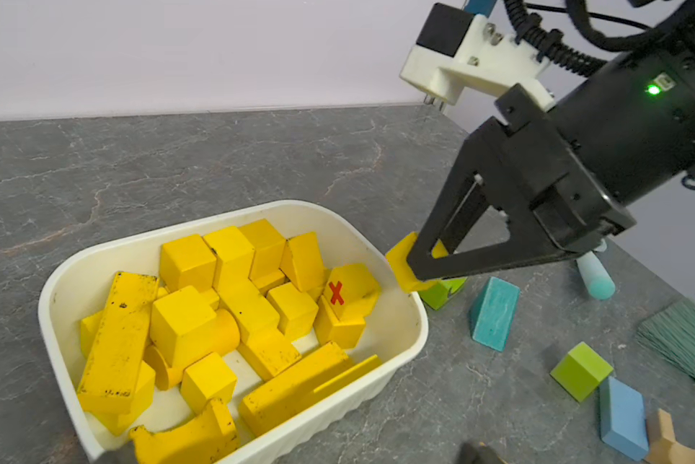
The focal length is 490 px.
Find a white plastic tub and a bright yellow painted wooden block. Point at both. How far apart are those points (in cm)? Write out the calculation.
White plastic tub: at (75, 289), depth ≈ 31.6 cm
Bright yellow painted wooden block: at (186, 256), depth ≈ 34.6 cm
Difference in the image plane ≈ 6.8 cm
Depth difference = 34.6 - 31.6 = 3.0 cm
Straight-line distance = √(difference in the image plane² + depth difference²) = √(6.8² + 3.0²) = 7.4 cm
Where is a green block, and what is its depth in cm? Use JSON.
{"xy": [580, 371], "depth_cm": 40.9}
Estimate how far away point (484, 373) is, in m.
0.414
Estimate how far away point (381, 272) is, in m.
0.385
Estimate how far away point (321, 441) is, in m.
0.331
